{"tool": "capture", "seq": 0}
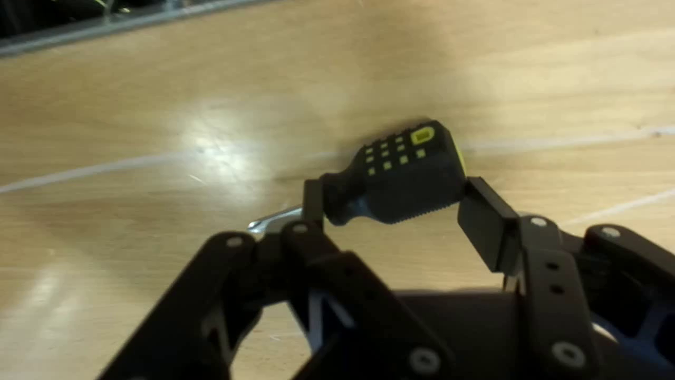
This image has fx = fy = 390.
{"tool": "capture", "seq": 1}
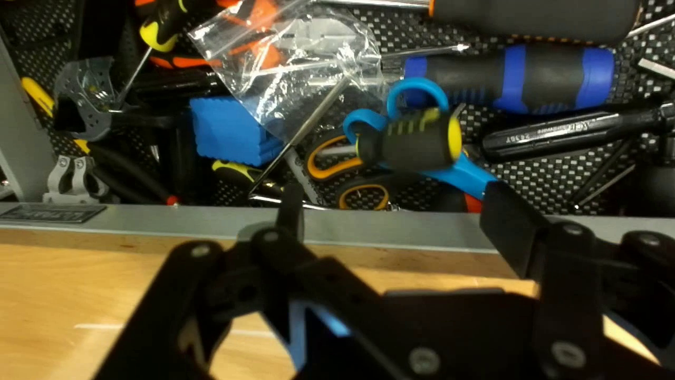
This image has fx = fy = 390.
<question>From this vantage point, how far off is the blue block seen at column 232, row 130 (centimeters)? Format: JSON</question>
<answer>{"estimate_cm": 30.6}</answer>
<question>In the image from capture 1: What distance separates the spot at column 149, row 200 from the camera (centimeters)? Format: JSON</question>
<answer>{"estimate_cm": 33.3}</answer>
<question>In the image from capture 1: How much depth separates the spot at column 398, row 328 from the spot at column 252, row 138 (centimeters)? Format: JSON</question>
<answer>{"estimate_cm": 22.9}</answer>
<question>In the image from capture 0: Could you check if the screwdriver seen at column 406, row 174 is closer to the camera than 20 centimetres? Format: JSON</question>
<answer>{"estimate": true}</answer>
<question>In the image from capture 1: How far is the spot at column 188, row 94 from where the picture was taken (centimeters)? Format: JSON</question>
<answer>{"estimate_cm": 30.3}</answer>
